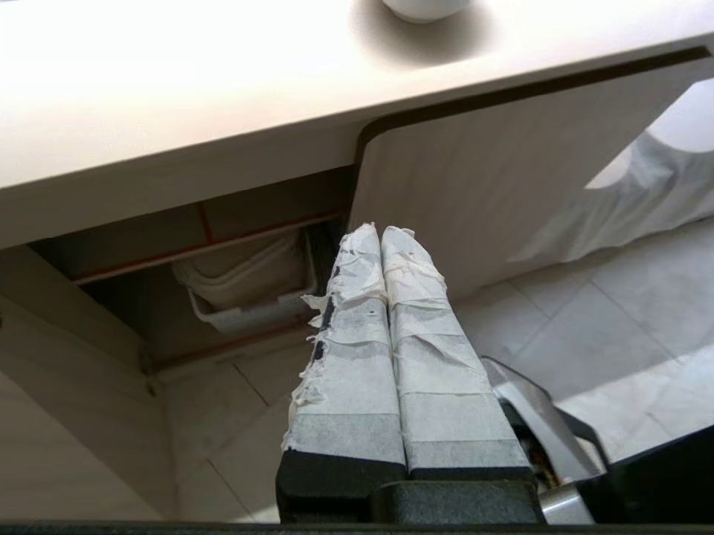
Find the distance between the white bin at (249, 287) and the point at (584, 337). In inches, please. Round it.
Roughly 38 in.

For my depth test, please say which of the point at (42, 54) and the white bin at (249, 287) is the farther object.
The white bin at (249, 287) sits farther back.

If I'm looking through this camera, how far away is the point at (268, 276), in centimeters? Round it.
Roughly 96 cm from the viewpoint.

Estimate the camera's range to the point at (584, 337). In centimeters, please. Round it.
The camera is 137 cm from the point at (584, 337).

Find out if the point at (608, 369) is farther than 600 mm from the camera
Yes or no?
Yes

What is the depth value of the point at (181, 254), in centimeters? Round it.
Roughly 82 cm.

